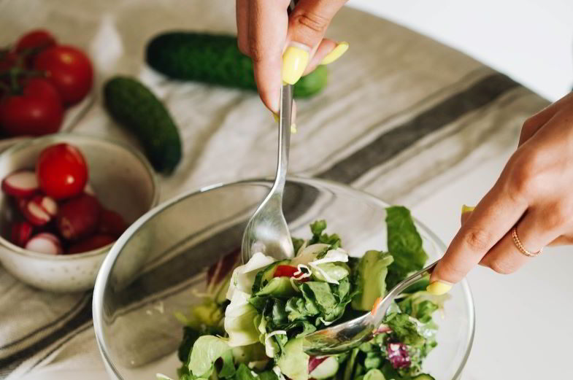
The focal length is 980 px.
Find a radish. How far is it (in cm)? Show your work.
Location: (90, 243)
Opposite edges: (66, 252), (114, 237)
Size in pixels = √((114 - 66)² + (252 - 237)²) = 50 px
Real size ≈ 3.4 cm
Depth = focal length · real size / size in pixels = 980 · 3.4 / 50 = 66.6 cm
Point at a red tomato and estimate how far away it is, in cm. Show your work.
Location: (67, 71)
Opposite edges: (47, 49), (86, 94)
Size in pixels = √((86 - 47)² + (94 - 49)²) = 60 px
Real size ≈ 4.9 cm
Depth = focal length · real size / size in pixels = 980 · 4.9 / 60 = 80.0 cm
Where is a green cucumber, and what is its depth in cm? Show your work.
Location: (215, 62)
Opposite edges: (147, 47), (325, 85)
Size in pixels = √((325 - 147)² + (85 - 47)²) = 182 px
Real size ≈ 15.1 cm
Depth = focal length · real size / size in pixels = 980 · 15.1 / 182 = 81.3 cm
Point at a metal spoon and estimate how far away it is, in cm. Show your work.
Location: (270, 210)
Opposite edges: (266, 254), (290, 86)
Size in pixels = √((290 - 266)² + (254 - 86)²) = 170 px
Real size ≈ 10.2 cm
Depth = focal length · real size / size in pixels = 980 · 10.2 / 170 = 58.8 cm
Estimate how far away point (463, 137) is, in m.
0.775
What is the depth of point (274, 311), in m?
0.544
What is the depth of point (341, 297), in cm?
55.6
